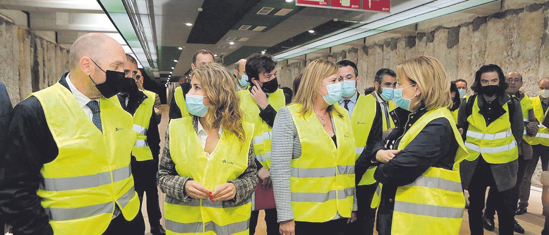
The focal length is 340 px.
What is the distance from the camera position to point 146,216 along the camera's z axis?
13.0ft

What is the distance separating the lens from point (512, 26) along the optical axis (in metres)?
5.70

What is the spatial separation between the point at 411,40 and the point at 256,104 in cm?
678

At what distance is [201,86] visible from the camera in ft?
5.91

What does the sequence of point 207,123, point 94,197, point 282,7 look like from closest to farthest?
point 94,197 → point 207,123 → point 282,7

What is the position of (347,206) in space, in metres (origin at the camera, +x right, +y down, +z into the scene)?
(0.44, 0.53, 2.00)

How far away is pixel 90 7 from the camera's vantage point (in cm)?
679

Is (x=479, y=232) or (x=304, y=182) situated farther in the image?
(x=479, y=232)

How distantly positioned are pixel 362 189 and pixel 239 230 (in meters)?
1.34

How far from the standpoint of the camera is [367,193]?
276 cm

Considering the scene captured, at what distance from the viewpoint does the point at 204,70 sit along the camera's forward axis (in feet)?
6.01

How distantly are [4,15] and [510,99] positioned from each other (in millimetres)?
8717

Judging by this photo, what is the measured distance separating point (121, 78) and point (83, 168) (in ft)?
1.47

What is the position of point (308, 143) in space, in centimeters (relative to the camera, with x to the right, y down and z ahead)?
(19, 14, 189)

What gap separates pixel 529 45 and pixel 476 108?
3.44m

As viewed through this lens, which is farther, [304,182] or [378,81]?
[378,81]

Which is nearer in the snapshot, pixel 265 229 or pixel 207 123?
pixel 207 123

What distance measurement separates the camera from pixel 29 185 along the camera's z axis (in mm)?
1314

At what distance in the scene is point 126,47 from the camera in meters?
13.2

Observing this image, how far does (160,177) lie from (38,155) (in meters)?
0.57

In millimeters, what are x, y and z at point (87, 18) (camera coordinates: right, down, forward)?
(-5095, -2702, 9125)

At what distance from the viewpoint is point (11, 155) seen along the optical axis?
129 cm

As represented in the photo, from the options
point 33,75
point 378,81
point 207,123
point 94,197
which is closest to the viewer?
point 94,197
